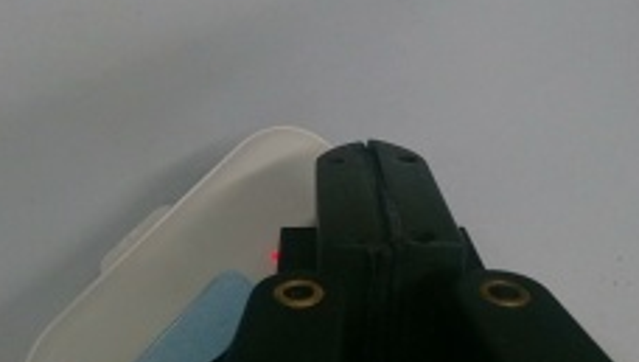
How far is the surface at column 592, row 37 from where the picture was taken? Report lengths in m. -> I'd estimate 0.179 m.
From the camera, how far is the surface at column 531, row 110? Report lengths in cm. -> I'd say 16.5 cm.
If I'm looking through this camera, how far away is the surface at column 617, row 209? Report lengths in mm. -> It's 157 mm away.
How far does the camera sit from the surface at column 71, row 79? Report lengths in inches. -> 5.8 in, roughly.
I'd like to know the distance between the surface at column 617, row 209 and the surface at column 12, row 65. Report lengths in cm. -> Close to 15.6 cm.
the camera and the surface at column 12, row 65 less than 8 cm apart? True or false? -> False.
